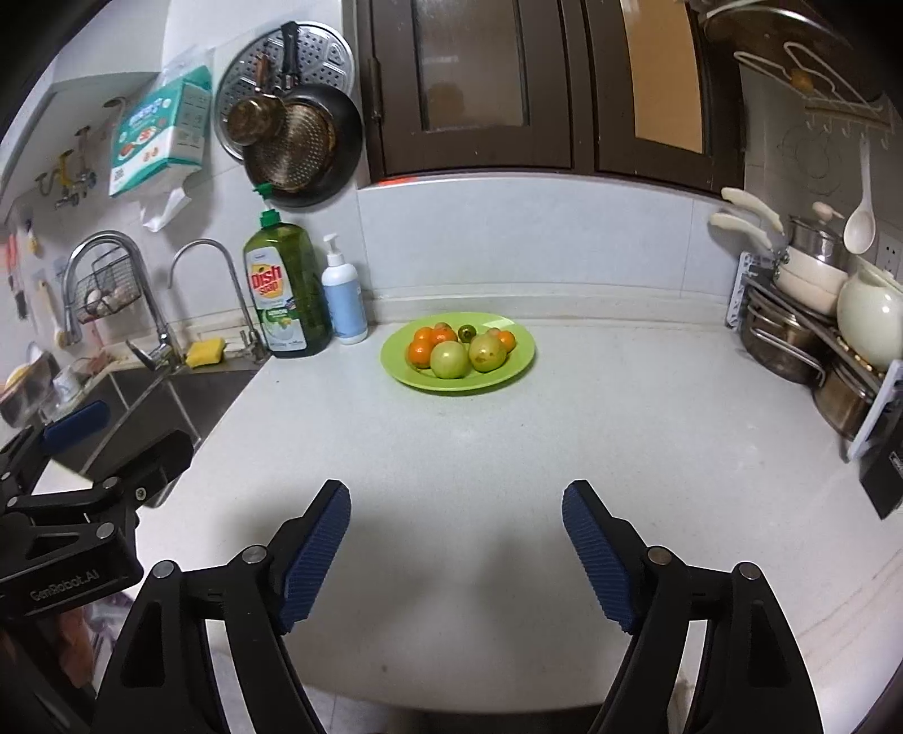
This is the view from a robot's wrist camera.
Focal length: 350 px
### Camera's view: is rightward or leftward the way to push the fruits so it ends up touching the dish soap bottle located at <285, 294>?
leftward

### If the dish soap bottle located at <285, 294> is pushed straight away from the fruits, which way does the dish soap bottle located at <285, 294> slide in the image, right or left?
left

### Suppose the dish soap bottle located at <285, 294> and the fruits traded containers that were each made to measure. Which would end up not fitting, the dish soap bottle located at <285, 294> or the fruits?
the dish soap bottle

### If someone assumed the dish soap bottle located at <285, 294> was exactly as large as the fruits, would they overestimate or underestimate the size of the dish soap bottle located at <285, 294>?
underestimate

